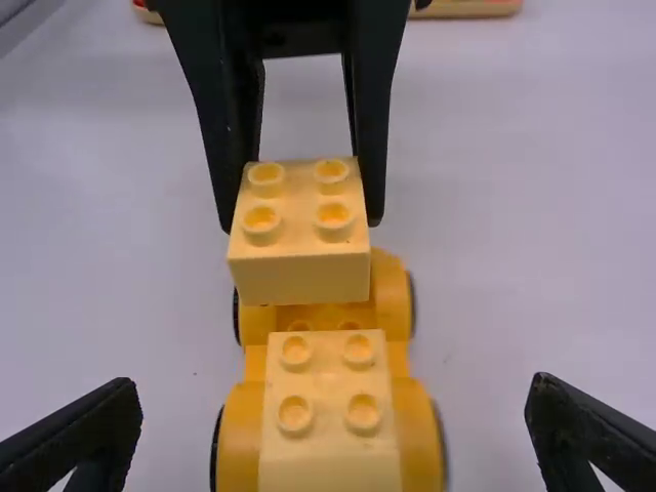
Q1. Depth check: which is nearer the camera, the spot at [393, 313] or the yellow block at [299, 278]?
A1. yellow block at [299, 278]

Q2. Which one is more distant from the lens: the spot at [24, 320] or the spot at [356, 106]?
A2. spot at [24, 320]

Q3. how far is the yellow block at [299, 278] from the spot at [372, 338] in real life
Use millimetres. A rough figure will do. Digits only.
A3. 29

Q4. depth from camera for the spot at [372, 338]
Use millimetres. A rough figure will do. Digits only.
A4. 108

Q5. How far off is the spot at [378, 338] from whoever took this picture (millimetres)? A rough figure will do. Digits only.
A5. 108

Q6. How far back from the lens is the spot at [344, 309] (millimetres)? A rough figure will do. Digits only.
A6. 134

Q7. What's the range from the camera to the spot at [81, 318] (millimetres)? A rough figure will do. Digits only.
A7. 160

